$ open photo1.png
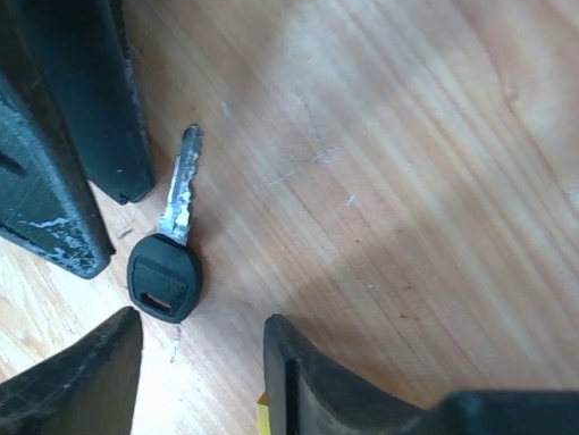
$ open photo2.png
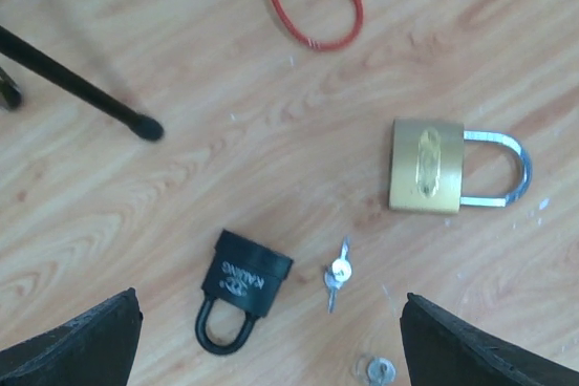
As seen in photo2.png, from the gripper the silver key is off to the right.
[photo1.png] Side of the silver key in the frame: left.
